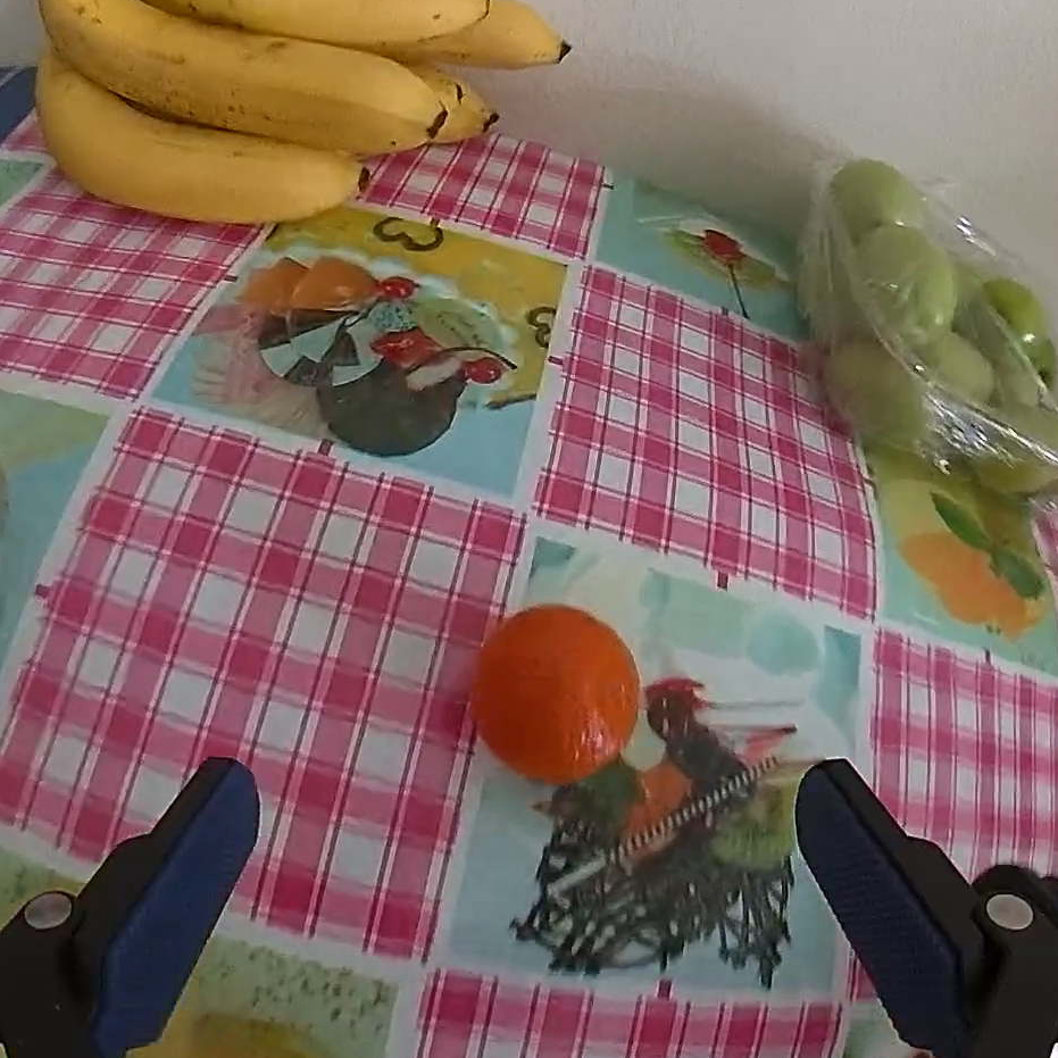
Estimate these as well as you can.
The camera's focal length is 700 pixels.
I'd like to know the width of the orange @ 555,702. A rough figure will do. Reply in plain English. That'd be about 4 centimeters.
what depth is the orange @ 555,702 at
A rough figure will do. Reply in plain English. I'd say 15 centimeters.
